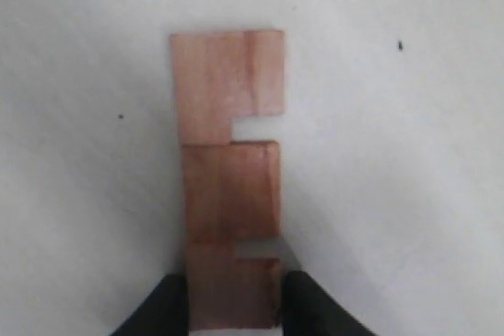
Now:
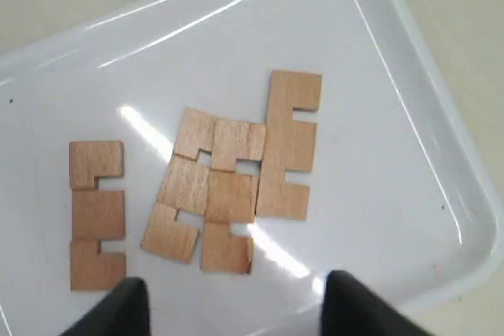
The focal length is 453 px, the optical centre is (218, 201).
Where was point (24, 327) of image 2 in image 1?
out of view
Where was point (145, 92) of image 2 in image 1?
out of view
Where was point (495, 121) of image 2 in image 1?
out of view
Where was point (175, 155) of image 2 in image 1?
out of view
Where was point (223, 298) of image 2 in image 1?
out of view
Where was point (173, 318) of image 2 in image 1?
out of view
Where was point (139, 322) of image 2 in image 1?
on the gripper
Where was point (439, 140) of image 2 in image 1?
out of view
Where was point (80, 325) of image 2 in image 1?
on the gripper
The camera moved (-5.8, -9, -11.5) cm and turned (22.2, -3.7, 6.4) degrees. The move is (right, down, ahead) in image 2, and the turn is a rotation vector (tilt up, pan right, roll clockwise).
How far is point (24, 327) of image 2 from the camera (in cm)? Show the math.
In image 1: out of view, so can't triangulate
Depth by eye ≈ 22.7 cm
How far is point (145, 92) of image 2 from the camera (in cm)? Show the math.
In image 1: out of view, so can't triangulate
Depth by eye ≈ 23.7 cm
